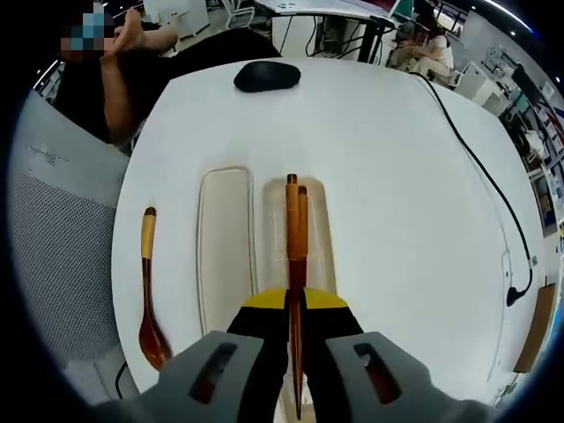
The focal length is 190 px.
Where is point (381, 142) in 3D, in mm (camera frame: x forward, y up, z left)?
(204, 79, -112)

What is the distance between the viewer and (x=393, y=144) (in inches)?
8.05

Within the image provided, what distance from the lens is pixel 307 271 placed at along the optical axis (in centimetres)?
13.9

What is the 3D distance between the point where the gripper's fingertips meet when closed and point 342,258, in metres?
0.043

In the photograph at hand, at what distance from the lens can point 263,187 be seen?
0.577ft

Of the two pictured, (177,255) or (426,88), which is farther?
(426,88)

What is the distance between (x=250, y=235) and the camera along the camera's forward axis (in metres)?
0.158

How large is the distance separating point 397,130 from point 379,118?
31 mm

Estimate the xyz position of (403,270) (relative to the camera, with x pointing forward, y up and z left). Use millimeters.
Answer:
(148, -63, -107)

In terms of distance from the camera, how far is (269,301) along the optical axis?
0.089m

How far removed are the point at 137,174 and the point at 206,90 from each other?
0.173m

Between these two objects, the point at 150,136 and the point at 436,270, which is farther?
the point at 150,136

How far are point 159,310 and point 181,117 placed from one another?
25.2 centimetres

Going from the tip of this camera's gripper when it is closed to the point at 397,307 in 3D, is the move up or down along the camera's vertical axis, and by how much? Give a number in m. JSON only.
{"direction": "down", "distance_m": 0.040}

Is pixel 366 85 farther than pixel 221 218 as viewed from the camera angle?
Yes

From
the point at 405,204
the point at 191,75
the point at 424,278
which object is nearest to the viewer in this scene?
the point at 424,278

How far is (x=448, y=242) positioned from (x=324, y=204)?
162 mm

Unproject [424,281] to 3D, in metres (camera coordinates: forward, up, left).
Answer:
(0.144, -0.078, -0.136)

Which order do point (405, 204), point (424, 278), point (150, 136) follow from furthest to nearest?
point (150, 136) → point (405, 204) → point (424, 278)

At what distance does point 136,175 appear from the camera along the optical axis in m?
0.181

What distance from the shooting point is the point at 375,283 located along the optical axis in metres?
0.145

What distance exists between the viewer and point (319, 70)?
266 mm

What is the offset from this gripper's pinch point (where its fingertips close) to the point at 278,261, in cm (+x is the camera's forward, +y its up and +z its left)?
(2.3, 0.9, 2.3)

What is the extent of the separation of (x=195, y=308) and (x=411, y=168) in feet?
0.910

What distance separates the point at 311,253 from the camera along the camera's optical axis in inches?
5.82

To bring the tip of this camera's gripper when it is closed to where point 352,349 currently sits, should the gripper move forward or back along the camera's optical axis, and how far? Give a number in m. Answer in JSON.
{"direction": "back", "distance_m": 0.076}

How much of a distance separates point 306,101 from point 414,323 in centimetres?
29.7
